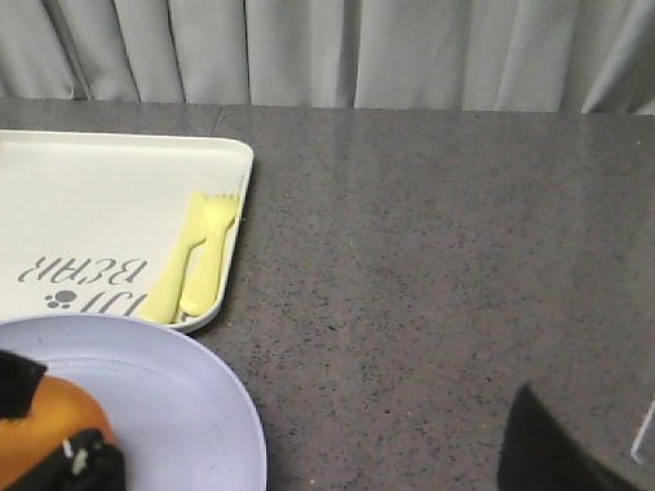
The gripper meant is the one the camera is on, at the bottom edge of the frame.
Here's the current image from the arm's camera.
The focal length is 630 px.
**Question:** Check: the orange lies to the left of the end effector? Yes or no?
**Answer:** yes

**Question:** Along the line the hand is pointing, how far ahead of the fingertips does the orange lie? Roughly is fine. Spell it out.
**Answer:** thirteen centimetres

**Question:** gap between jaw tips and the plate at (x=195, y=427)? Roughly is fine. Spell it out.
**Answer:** twenty-three centimetres

